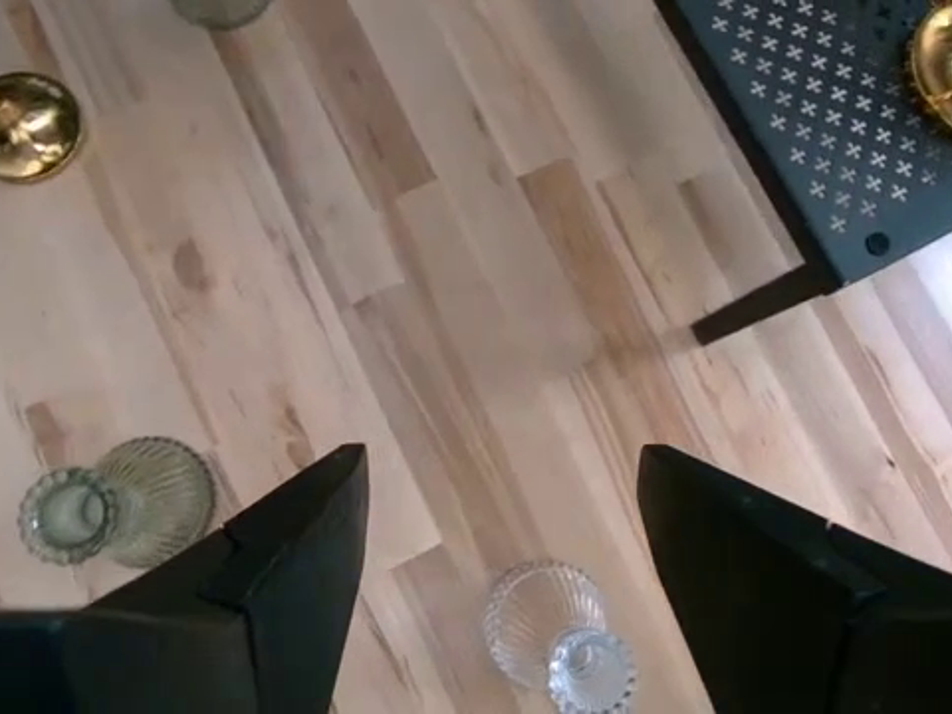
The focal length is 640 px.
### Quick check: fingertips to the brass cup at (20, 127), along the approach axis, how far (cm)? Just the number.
29.1

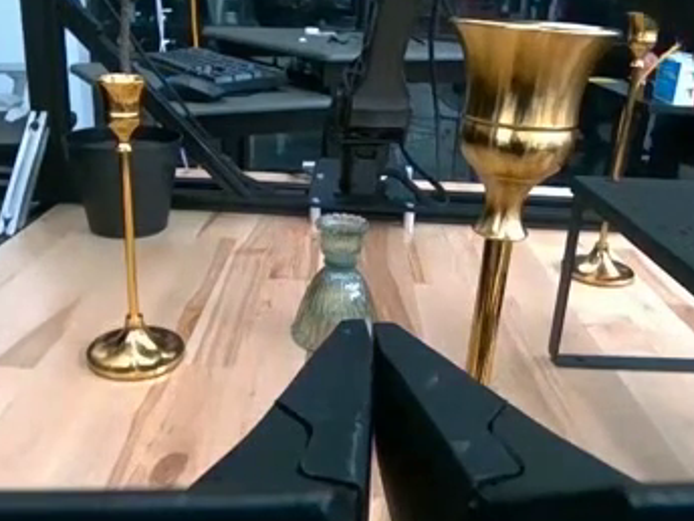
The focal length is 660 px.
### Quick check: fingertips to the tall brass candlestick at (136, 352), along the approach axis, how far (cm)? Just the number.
29.8

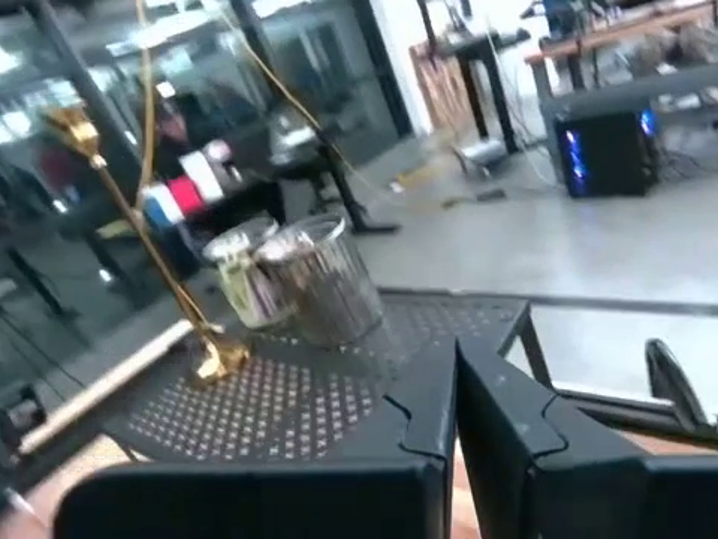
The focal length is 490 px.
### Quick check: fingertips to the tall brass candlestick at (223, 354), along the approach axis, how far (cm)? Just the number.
30.1

